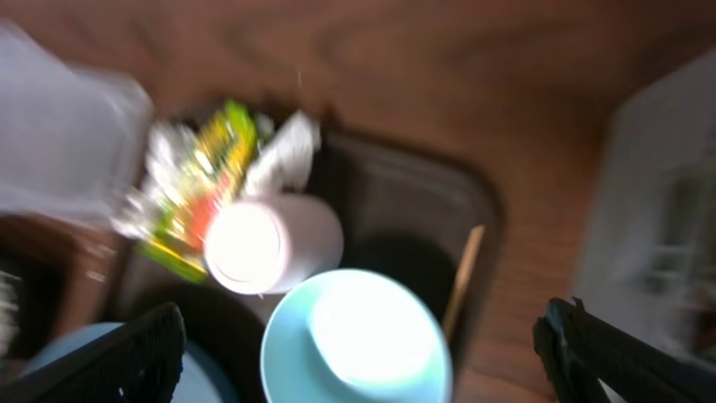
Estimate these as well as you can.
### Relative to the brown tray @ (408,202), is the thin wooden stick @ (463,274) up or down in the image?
down

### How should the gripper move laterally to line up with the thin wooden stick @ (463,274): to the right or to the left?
right

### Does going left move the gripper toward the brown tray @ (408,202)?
no

